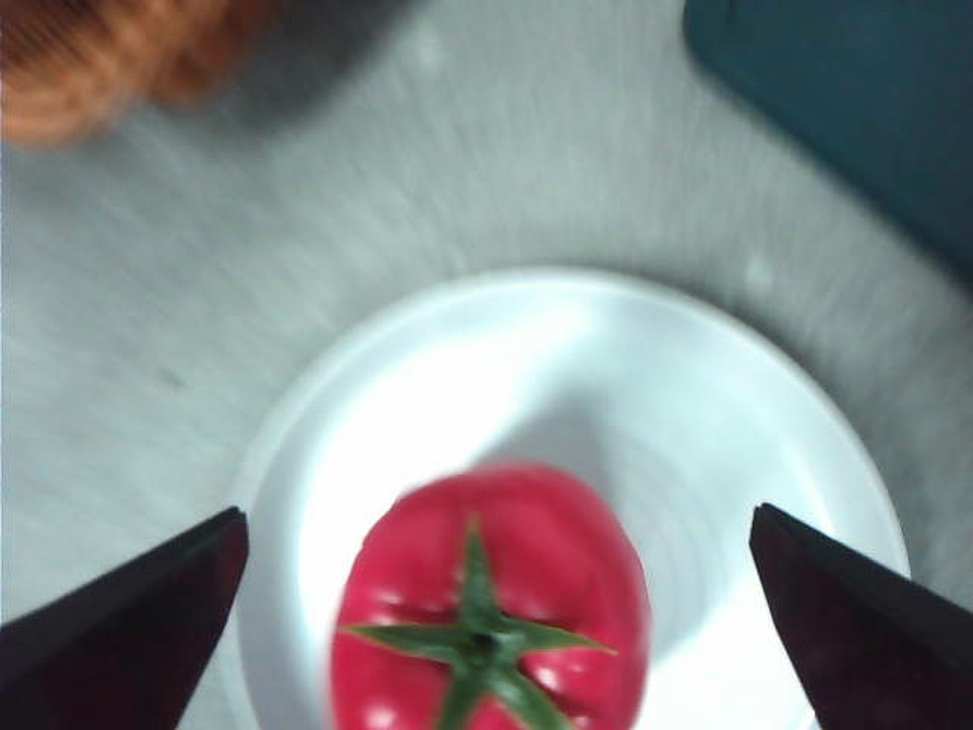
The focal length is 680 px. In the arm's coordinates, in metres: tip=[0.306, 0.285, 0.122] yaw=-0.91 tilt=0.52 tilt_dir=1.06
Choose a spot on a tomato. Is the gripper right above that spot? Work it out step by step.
Tomato: pixel (491, 601)
Spot straight below the gripper: (528, 512)
Offset right in the image ≈ -0.006 m
Offset up in the image ≈ -0.018 m
Image right, in the arm's axes = (cos(yaw), sin(yaw)) = (cos(-0.91), sin(-0.91)) = (0.614, -0.790)
Image up, in the arm's axes = (-sin(yaw), cos(yaw)) = (0.790, 0.614)
Move = offset right · image right + offset up · image up = -0.006 · (0.614, -0.790) + (-0.018) · (0.790, 0.614) = (-0.018, -0.006) m
Goal = tip + move = (0.306, 0.285) + (-0.018, -0.006) = (0.288, 0.279) m
Length of the move = √((-0.018)² + (-0.006)²) = 0.019 m
Lined up (within 0.02 m)? 0.019 < 0.02, so yes
